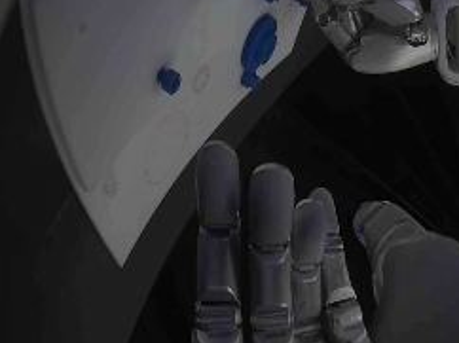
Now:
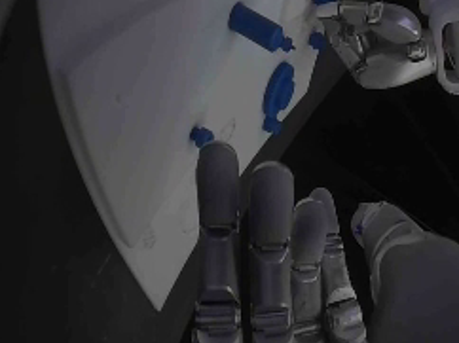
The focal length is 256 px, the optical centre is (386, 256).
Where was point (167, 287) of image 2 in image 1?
[131, 240]
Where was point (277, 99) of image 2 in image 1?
[257, 53]
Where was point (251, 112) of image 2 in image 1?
[228, 64]
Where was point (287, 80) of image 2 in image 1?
[269, 34]
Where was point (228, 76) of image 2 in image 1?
[203, 19]
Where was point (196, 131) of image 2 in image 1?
[163, 73]
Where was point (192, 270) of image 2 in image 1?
[159, 226]
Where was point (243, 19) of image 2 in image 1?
out of view
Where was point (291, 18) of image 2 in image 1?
out of view
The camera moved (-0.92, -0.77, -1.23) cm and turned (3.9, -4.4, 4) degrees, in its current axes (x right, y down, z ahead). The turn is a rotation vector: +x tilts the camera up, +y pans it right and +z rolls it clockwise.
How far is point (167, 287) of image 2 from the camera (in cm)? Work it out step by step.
Match in image 1: (131, 240)
Lens distortion: too large to triangulate
Depth: about 20.4 cm
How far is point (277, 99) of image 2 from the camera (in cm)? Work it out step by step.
Match in image 1: (257, 53)
Lens distortion: too large to triangulate
Depth: about 27.7 cm
